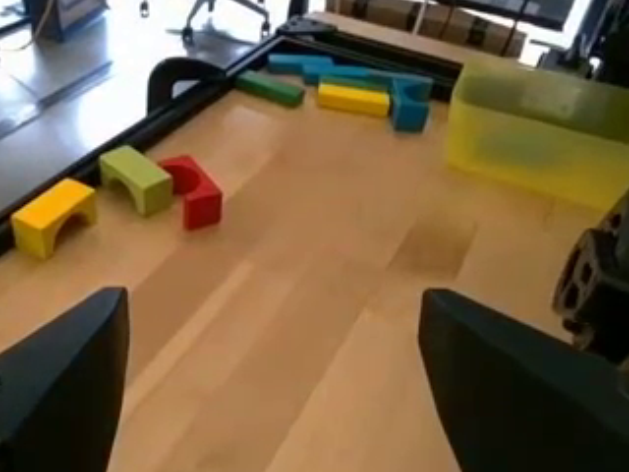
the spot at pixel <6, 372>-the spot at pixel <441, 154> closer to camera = The spot at pixel <6, 372>
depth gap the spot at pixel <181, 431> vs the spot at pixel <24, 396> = 29.1 centimetres
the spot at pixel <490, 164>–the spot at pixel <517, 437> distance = 55.5 centimetres
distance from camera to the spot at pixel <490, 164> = 61.3 centimetres
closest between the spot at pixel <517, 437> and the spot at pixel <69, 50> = The spot at pixel <517, 437>
